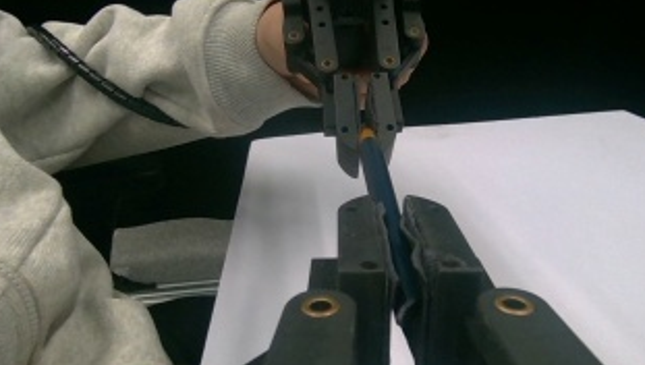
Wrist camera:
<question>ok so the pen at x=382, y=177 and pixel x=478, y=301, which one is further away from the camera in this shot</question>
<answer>The pen at x=382, y=177.</answer>
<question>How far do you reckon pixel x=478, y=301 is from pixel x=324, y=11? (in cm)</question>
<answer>17.6 centimetres.</answer>
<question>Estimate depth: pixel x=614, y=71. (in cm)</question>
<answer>107.1 centimetres.</answer>
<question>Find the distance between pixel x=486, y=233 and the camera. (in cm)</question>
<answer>33.1 centimetres.</answer>
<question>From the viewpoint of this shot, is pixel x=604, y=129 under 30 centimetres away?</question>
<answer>Nope.</answer>
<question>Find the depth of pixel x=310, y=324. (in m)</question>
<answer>0.066 metres.</answer>
